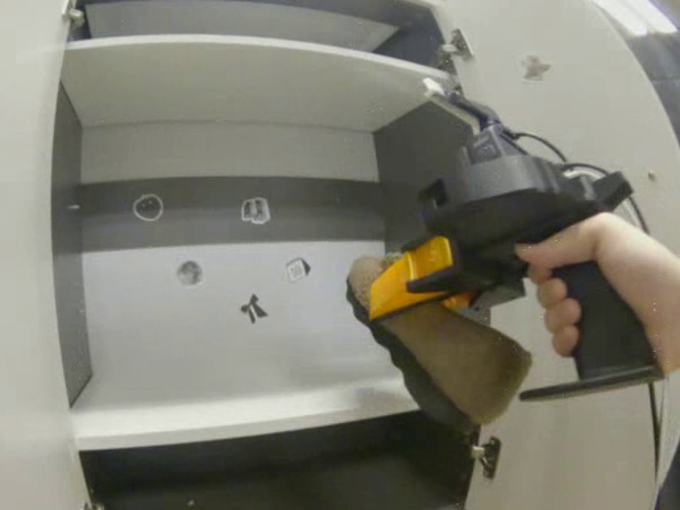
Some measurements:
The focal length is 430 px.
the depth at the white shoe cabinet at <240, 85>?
Its depth is about 52.3cm.
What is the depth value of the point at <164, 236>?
57.0cm or so.
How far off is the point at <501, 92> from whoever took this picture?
The depth is 47.0cm.
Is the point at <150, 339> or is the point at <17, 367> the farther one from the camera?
The farther one is the point at <150, 339>.
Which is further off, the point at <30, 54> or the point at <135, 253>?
The farther one is the point at <135, 253>.
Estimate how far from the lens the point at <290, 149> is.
Maybe 66.3cm.
